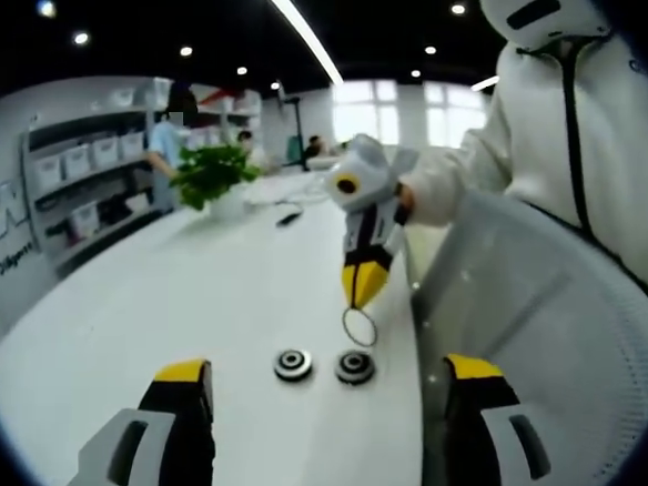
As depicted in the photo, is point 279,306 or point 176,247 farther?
point 176,247

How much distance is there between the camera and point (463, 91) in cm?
366.2

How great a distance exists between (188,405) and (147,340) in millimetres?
337

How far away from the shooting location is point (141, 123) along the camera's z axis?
72.54 inches

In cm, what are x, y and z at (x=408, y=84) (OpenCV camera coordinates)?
(178.1, -336.0, 395.4)

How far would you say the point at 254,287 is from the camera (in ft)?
1.337

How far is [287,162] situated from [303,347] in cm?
202.4

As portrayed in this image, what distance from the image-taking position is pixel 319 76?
4294 mm

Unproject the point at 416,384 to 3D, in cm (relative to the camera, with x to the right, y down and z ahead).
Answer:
(9.9, 14.9, 20.5)

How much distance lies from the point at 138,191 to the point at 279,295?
2921 mm

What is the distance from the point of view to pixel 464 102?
375.0cm

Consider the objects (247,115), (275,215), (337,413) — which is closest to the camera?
(337,413)

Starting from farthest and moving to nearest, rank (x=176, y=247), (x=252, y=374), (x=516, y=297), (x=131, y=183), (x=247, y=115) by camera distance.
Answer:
1. (x=247, y=115)
2. (x=131, y=183)
3. (x=176, y=247)
4. (x=252, y=374)
5. (x=516, y=297)

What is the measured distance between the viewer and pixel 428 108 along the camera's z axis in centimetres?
402.0

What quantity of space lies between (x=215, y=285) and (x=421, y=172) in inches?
16.26

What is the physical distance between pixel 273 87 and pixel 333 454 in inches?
222.95

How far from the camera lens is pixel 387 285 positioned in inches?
15.00

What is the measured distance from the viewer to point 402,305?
330 mm

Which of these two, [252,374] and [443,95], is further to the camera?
[443,95]

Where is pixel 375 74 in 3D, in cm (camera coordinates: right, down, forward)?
(109.3, -360.5, 404.2)

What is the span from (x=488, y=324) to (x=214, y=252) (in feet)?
1.970

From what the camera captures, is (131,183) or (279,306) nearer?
(279,306)

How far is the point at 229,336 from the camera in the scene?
0.296 meters
